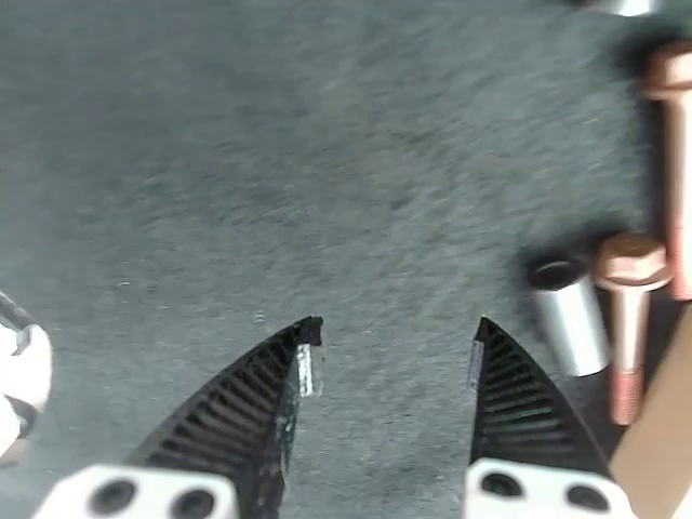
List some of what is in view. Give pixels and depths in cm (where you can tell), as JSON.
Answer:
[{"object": "sleeve", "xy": [570, 318], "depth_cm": 16.6}, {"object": "bolt", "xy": [630, 325]}]

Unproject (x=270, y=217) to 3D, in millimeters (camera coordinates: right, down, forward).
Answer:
(-23, -12, 163)

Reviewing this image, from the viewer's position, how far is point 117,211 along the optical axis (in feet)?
0.539

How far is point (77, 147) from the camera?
0.154m

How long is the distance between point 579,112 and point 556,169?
17 mm

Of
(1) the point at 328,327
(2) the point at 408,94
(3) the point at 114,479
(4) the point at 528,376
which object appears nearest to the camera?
(3) the point at 114,479

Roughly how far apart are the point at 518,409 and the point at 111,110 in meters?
0.137

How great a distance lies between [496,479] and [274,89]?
0.374 feet

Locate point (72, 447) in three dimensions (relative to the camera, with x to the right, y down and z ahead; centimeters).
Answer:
(-12.0, 8.7, 21.9)

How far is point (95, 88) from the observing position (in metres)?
0.145

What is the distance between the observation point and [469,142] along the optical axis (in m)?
0.147

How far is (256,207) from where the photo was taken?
0.528 feet

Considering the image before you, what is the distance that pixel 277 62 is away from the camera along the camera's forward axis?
139mm

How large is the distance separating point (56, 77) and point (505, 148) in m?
0.134

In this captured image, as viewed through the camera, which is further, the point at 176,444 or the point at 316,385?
the point at 316,385

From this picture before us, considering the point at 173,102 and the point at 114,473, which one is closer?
the point at 114,473

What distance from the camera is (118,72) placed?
142 millimetres

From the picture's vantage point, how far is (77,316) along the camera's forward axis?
0.609 feet
